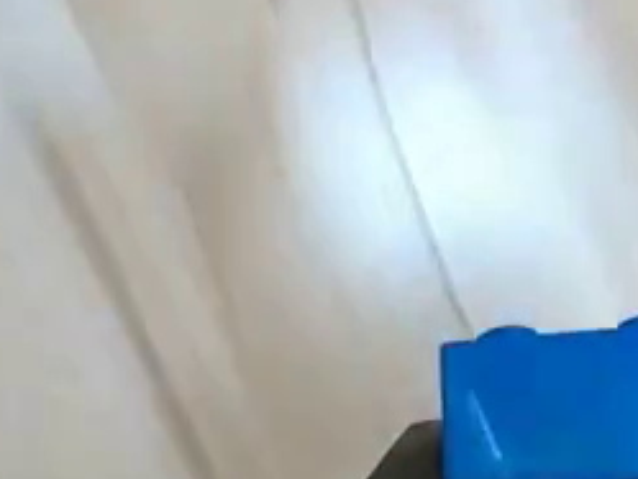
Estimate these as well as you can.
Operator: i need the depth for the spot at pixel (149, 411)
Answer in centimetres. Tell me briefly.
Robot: The estimated depth of the spot at pixel (149, 411) from the camera is 19.3 cm.
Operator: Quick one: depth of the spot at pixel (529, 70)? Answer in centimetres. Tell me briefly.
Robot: Relative to the camera, the spot at pixel (529, 70) sits at a depth of 19.7 cm.
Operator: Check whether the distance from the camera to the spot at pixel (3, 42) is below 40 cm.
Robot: Yes.
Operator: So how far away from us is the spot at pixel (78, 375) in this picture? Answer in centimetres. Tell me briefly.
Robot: The camera is separated from the spot at pixel (78, 375) by 19.5 cm.
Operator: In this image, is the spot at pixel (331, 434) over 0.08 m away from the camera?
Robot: Yes.
